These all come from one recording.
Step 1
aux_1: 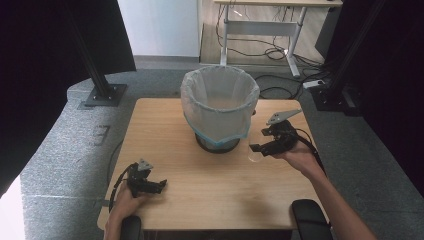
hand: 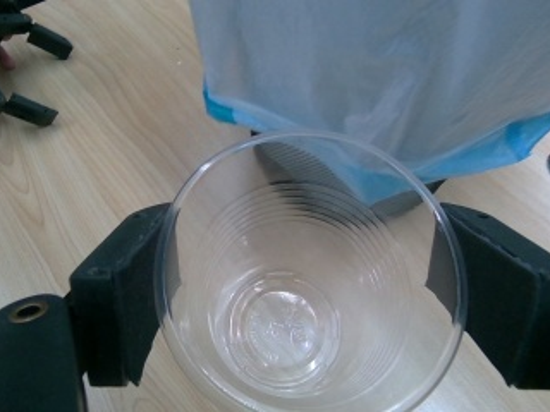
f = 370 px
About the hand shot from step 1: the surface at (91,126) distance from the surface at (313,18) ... 0.306 m
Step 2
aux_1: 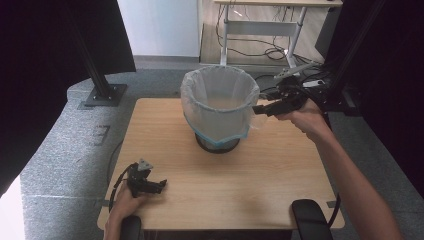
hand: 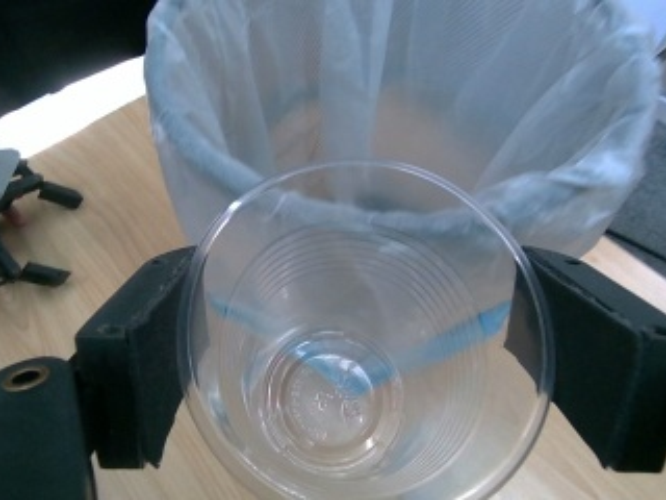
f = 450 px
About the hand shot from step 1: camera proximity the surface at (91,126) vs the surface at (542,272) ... the surface at (542,272)
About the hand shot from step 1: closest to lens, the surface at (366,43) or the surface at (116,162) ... the surface at (366,43)
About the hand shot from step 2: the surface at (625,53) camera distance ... 0.205 m
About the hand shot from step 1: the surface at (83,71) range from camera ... 0.406 m
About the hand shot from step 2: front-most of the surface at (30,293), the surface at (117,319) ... the surface at (117,319)
